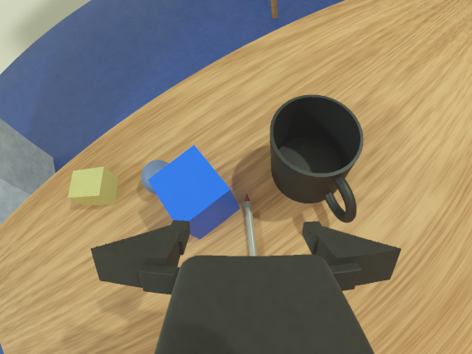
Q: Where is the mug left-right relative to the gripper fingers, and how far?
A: 9.0 cm right or so.
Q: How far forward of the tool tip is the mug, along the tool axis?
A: About 14.3 cm, forward only.
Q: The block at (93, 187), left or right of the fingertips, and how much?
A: From here, 17.6 cm left.
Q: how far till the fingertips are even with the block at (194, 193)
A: Approximately 6.9 cm.
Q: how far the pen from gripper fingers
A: Around 10.9 cm, I'd say.
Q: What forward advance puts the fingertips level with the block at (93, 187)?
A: The block at (93, 187) is 12.2 cm ahead.
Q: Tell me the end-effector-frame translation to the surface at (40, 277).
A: Should be 29.1 cm left, 15.6 cm down and 8.2 cm forward.
